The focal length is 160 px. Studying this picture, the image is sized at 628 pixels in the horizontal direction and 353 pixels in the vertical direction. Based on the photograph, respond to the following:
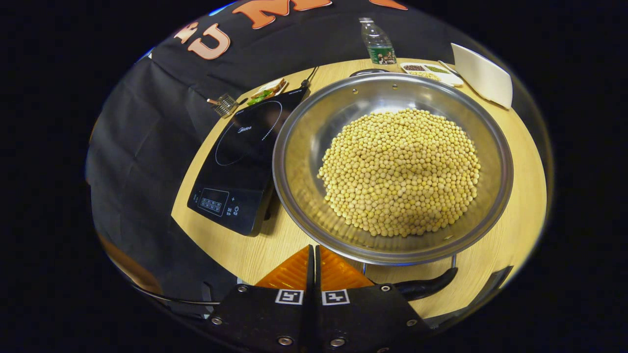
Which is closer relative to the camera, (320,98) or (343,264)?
(343,264)

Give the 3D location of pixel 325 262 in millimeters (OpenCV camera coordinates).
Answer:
(11, 58, 107)

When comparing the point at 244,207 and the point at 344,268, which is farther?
the point at 244,207

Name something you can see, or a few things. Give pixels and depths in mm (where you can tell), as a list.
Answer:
- wooden table (500,254)
- small wire holder (225,104)
- black induction cooktop (240,157): 256 mm
- white toaster (483,76)
- plate (282,88): 414 mm
- water bottle (377,42)

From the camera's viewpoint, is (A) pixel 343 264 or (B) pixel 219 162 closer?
(A) pixel 343 264

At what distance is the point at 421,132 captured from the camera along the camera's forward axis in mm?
163

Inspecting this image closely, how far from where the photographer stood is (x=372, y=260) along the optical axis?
104mm

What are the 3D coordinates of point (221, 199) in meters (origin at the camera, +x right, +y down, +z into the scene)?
(-0.146, 0.014, 0.237)

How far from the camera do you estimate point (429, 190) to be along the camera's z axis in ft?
0.46

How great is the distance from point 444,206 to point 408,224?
0.05 m

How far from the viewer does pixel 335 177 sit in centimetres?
19.7

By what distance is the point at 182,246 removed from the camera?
1.934 ft

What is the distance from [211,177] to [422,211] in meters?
0.35

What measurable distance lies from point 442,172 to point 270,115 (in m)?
0.30

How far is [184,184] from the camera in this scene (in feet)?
1.56

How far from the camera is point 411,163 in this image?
0.16 metres

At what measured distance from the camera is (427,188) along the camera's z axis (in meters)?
0.14

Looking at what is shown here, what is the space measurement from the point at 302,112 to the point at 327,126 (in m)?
0.04
